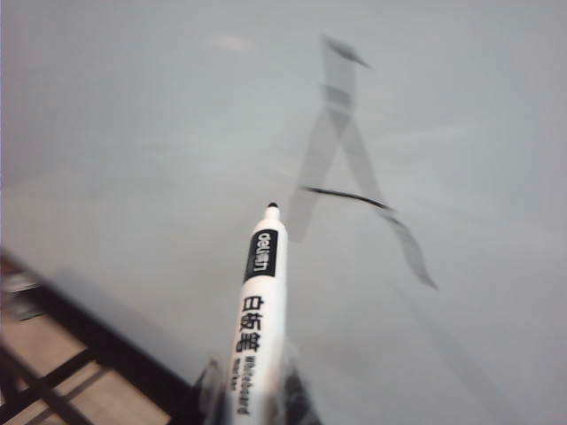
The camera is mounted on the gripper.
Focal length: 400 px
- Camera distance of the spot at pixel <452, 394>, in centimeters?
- About 23.2 cm
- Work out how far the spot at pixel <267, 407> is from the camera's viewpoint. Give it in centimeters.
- About 8.0 cm
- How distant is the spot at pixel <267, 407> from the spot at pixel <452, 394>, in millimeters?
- About 193 mm
